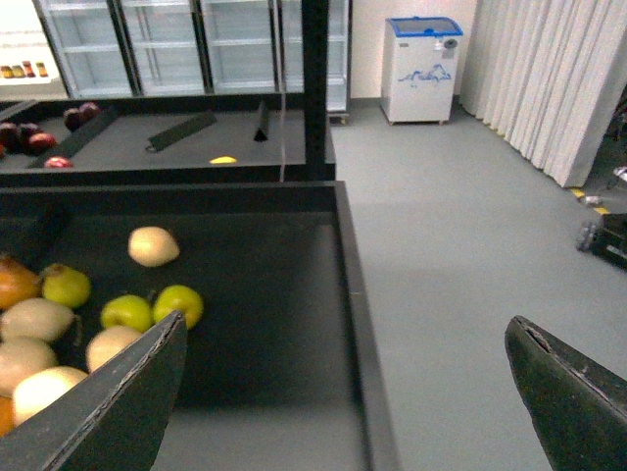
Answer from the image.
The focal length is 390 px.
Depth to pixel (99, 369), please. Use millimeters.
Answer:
It's roughly 75 millimeters from the lens.
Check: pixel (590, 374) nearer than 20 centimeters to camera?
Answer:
Yep
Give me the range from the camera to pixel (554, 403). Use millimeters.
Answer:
Maybe 81 millimeters.
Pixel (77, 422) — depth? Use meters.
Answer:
Close to 0.063 meters.
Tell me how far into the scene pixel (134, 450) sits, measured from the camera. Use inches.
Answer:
Depth: 3.0 inches.
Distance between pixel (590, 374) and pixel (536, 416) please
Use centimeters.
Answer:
approx 1.9 centimeters
